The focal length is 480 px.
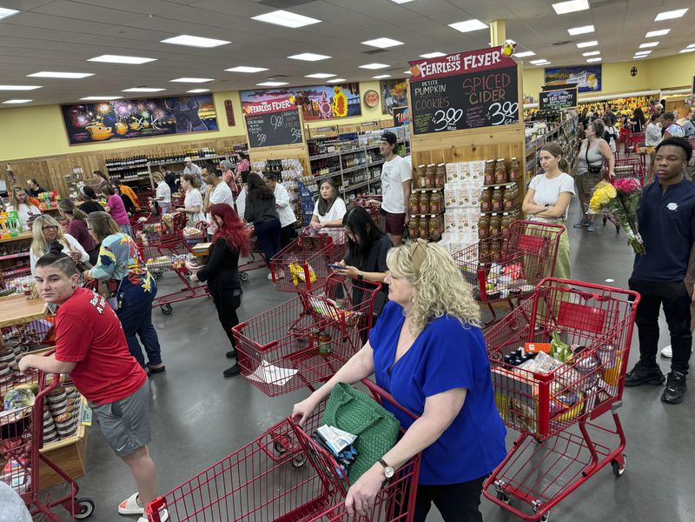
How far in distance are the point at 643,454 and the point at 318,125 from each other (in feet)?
68.6

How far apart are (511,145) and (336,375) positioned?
14.9ft

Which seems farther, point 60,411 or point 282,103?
point 282,103

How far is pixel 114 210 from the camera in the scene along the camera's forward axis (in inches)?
337

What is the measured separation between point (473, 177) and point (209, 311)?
401 cm

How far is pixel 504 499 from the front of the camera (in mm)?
2783

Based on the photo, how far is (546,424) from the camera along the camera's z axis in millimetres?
2328

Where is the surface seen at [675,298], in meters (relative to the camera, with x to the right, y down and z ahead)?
(2.29, 0.26, 3.36)

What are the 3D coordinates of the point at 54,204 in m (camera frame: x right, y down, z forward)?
(-7.35, -1.43, 12.05)

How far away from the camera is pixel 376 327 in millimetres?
2146

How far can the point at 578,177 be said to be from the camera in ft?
27.7

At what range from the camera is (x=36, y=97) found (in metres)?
13.6

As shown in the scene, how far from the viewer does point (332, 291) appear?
169 inches

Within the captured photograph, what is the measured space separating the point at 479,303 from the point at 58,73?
10466 millimetres

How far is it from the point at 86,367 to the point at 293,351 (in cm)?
162

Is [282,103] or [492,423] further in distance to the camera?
[282,103]

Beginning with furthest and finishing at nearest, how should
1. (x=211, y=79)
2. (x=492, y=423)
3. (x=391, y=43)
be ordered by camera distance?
(x=211, y=79), (x=391, y=43), (x=492, y=423)

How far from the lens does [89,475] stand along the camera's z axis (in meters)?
3.60

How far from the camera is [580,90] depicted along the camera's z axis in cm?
2877

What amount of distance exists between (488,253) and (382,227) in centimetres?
281

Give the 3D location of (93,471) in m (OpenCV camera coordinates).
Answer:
(-1.92, 1.59, 3.64)

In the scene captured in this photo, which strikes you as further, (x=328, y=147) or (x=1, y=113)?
(x=1, y=113)

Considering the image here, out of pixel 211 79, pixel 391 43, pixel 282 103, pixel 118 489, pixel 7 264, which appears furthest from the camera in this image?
pixel 211 79
